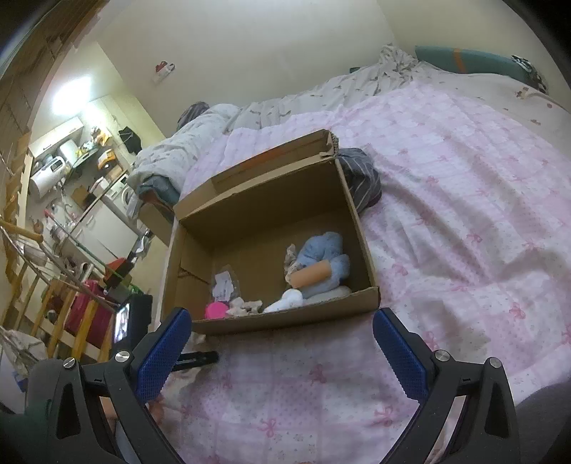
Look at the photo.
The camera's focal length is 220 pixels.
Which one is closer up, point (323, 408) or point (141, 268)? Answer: Point (323, 408).
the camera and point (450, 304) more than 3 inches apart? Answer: Yes.
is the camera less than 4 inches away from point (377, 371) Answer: No.
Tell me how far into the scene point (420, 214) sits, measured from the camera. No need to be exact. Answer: 11 inches.
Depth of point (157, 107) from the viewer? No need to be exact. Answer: 53 inches.
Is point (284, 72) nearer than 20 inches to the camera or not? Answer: No.
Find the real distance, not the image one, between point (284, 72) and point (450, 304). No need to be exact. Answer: 68 inches.
